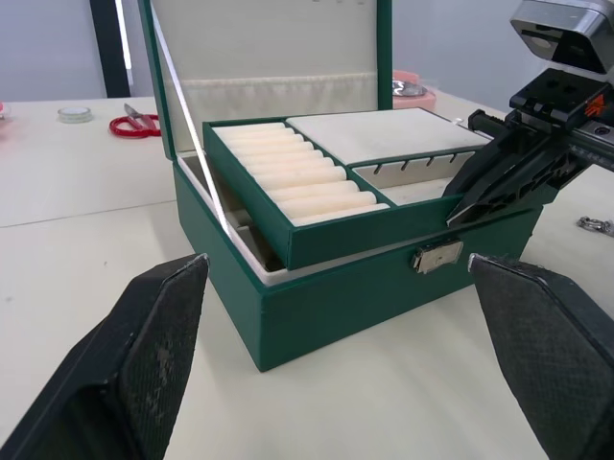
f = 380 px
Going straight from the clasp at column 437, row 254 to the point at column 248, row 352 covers twelve centimetres.
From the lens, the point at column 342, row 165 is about twenty-four centimetres away.
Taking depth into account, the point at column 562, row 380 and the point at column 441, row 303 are twenty centimetres apart.
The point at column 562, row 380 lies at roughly seven centimetres from the camera.
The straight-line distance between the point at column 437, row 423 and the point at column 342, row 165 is fifteen centimetres.
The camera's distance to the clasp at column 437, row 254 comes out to twenty-two centimetres.
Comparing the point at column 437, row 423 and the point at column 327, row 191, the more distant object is the point at column 327, row 191.
